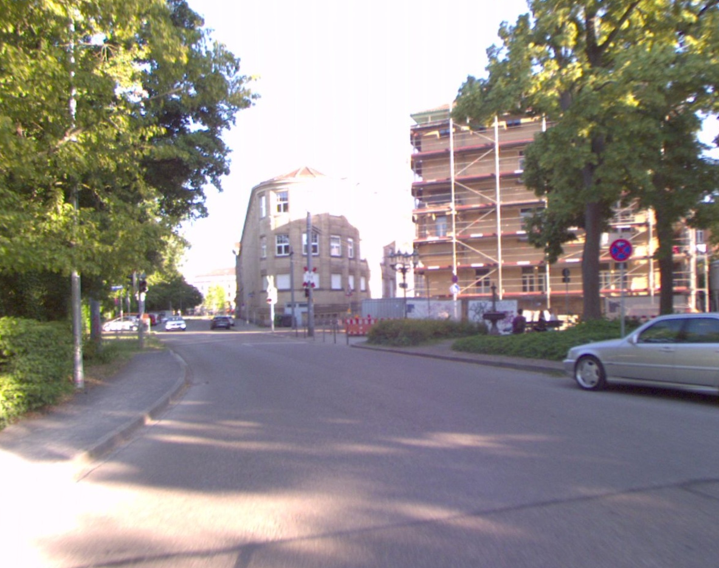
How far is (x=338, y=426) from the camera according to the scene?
7901mm

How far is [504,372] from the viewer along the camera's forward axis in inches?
561

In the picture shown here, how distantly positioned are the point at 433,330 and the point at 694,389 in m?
16.2

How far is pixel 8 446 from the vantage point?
7.09 m

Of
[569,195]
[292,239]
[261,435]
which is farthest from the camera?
[292,239]

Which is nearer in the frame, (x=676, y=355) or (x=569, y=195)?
(x=676, y=355)

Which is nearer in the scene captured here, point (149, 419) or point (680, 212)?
point (149, 419)

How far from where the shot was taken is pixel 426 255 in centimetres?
4002

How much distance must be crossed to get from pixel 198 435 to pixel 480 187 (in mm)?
33911

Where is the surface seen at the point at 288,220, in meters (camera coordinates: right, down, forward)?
(-7.37, -6.74, 60.75)

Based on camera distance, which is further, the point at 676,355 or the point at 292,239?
the point at 292,239

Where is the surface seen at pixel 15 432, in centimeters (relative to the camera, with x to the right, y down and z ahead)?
(-471, 207, 788)

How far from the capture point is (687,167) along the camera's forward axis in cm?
1544

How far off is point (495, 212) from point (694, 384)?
31472 mm

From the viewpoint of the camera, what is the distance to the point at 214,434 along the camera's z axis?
7.92 m

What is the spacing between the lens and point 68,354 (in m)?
10.1

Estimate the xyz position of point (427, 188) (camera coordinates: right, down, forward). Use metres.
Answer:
(5.13, -6.87, 40.29)

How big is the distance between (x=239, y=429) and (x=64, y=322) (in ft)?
23.6

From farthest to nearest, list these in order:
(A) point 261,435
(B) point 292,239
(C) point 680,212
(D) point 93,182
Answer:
(B) point 292,239, (C) point 680,212, (D) point 93,182, (A) point 261,435

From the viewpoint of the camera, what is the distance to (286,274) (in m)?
60.9

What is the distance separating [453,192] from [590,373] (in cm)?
3125

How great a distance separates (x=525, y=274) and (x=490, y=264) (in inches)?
109

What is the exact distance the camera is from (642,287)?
112 feet
